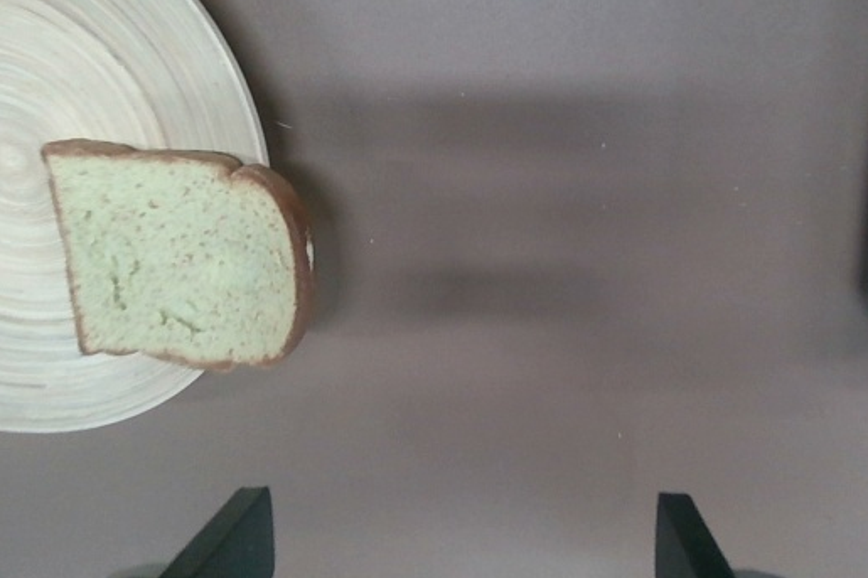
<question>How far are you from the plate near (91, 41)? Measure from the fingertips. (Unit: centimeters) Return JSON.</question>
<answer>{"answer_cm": 31.2}</answer>
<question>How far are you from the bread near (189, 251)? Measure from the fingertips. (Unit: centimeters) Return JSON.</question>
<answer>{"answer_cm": 24.0}</answer>
